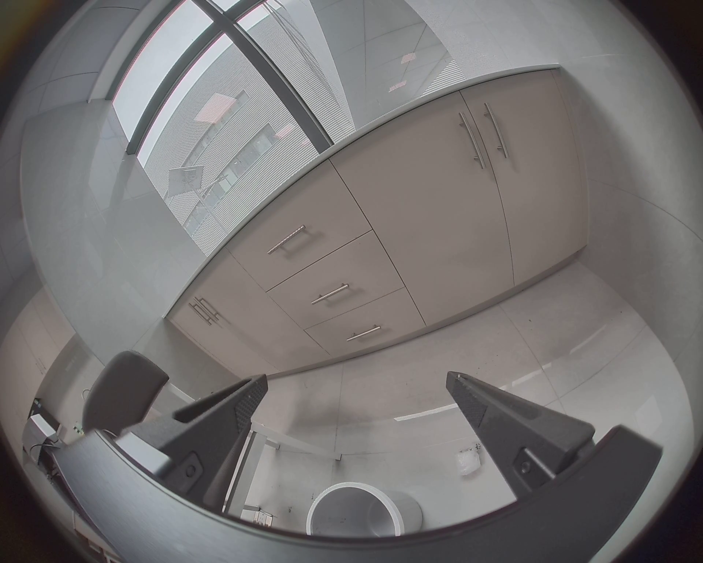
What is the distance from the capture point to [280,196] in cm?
47.6

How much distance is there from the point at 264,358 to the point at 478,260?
41.88 inches

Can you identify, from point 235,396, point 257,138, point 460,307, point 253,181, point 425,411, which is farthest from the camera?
point 253,181

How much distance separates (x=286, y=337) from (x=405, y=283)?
22.22 inches

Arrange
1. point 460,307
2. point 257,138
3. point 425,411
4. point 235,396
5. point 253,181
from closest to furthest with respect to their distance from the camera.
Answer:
point 235,396, point 425,411, point 460,307, point 257,138, point 253,181

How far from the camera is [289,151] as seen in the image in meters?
0.79

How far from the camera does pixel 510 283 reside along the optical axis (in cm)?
57.5

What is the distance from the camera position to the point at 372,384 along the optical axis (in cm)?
76.3

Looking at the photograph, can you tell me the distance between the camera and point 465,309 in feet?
2.13

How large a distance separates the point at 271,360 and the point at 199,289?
507mm

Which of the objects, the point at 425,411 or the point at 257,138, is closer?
the point at 425,411

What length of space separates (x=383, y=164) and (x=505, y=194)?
14.09 inches

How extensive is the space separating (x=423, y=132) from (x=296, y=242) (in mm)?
452

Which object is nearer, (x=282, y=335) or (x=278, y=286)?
(x=278, y=286)

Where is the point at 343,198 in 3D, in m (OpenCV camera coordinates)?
(-0.022, -0.218, 0.472)

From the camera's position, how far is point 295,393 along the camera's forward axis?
95.1 cm

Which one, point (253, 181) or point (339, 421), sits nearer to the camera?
point (339, 421)

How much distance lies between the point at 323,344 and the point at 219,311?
0.50 metres

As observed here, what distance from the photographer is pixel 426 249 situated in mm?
534

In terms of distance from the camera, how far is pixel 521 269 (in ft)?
1.76

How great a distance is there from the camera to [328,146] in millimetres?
739

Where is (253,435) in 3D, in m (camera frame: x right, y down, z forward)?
(-0.263, 0.409, 0.383)

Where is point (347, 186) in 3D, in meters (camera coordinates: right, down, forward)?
(-0.011, -0.245, 0.453)
